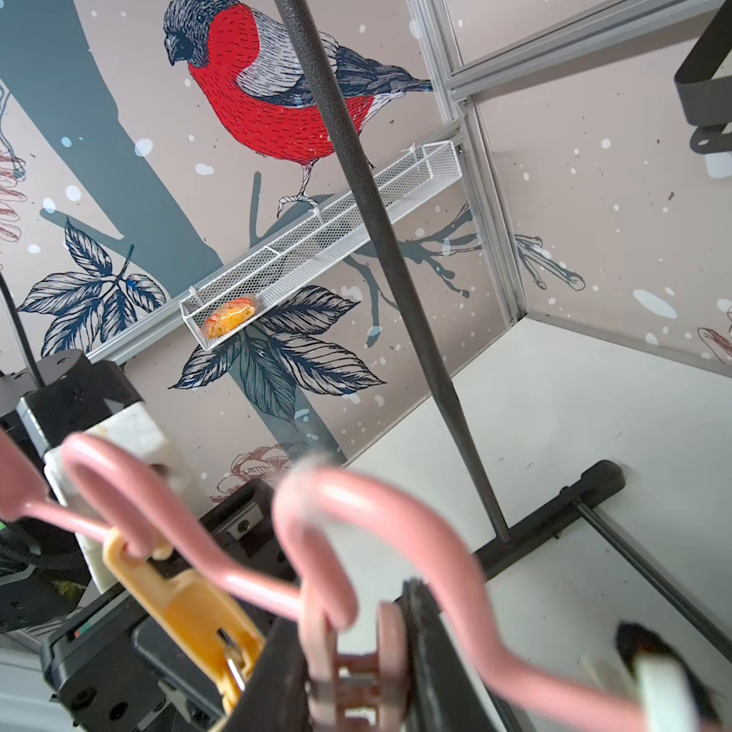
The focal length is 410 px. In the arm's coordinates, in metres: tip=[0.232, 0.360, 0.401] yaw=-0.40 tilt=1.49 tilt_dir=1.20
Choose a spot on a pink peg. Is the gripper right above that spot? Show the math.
Pink peg: pixel (391, 665)
Where the gripper would land: (356, 596)
Error right in the image ~ 0.009 m
Error up in the image ~ -0.017 m
Image right, in the arm's axes = (cos(yaw), sin(yaw)) = (cos(-0.40), sin(-0.40)) = (0.921, -0.389)
Image up, in the arm's axes = (-sin(yaw), cos(yaw)) = (0.389, 0.921)
Move = error right * image right + error up * image up = 0.009 * (0.921, -0.389) + (-0.017) * (0.389, 0.921) = (0.002, -0.019) m
Target = tip + move = (0.232, 0.360) + (0.002, -0.019) = (0.234, 0.341) m
Length of the move = sqrt(0.002**2 + (-0.019)**2) = 0.019 m
Lined up (within 0.02 m)? 0.019 < 0.02, so yes
